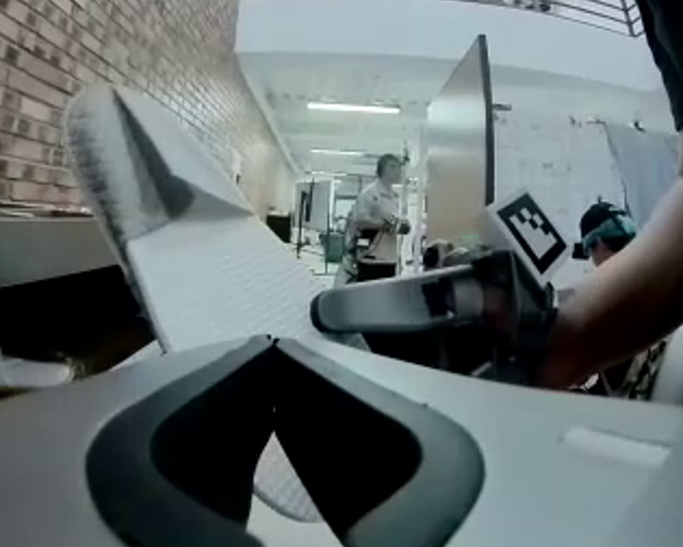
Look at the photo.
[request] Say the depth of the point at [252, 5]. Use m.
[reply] 2.135 metres.
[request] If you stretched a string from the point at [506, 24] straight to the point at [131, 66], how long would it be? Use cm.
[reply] 316.0 centimetres.
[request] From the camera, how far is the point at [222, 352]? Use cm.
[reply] 10.2 centimetres.
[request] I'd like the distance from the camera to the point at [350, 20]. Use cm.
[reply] 226.4 centimetres.
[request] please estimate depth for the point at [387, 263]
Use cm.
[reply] 291.6 centimetres.
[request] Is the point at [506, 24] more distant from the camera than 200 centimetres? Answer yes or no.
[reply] Yes.
